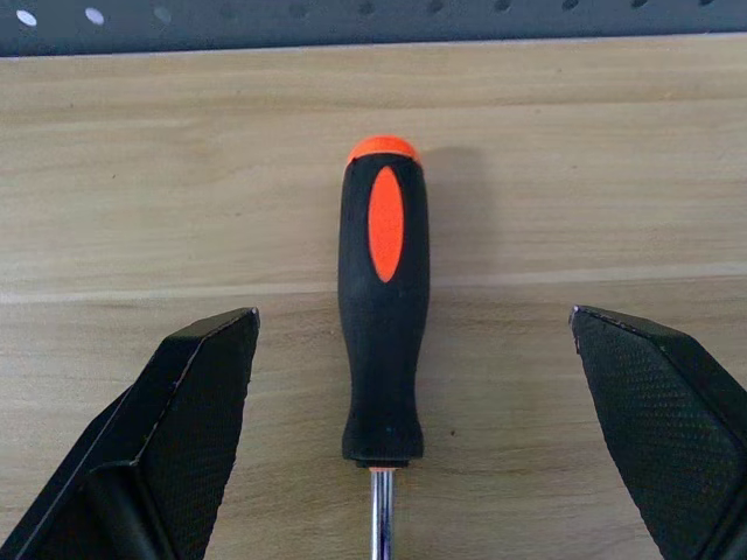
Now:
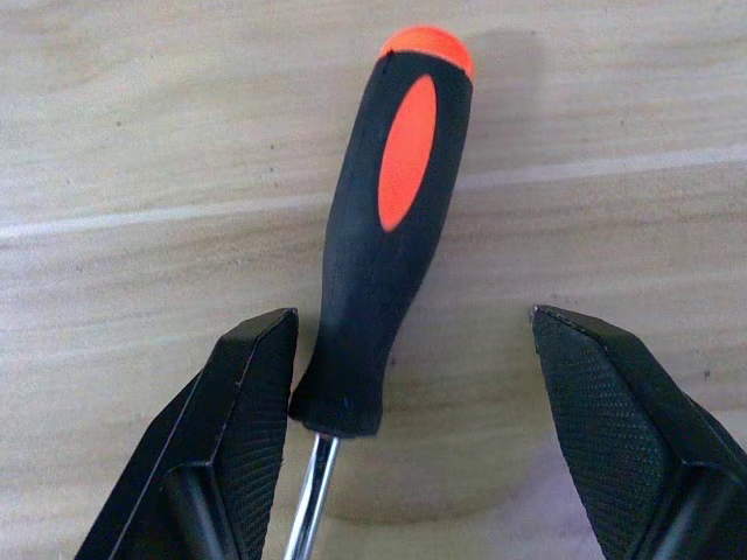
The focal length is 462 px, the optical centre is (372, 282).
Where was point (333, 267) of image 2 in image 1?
moved
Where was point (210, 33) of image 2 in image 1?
[319, 152]
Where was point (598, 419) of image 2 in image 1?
on the gripper
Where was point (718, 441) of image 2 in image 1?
on the gripper
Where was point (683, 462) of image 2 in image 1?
on the gripper
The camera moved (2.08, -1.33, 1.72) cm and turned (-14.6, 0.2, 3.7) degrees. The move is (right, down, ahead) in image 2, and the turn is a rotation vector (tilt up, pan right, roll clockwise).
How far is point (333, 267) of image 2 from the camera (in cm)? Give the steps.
In image 1: it moved, so can't triangulate
Depth by eye ≈ 9.4 cm
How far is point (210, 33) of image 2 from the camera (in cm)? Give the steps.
In image 1: (319, 152)
Lens distortion: small
Without the rotation = (319, 152) rotated by (14.6, -0.2, -3.7) degrees = (298, 16)
Disparity in x = 298 − 210 = 88 px
Pixels from centre = 298 − 372 = -74 px
Depth = (focal length × move right − pixels from centre × move ahead) ÷ disparity = (462 × 2.08 − (-74) × 1.72) ÷ 88 = (960.96 − (-127.28)) ÷ 88 = 1088.24 ÷ 88 = 12.4 cm
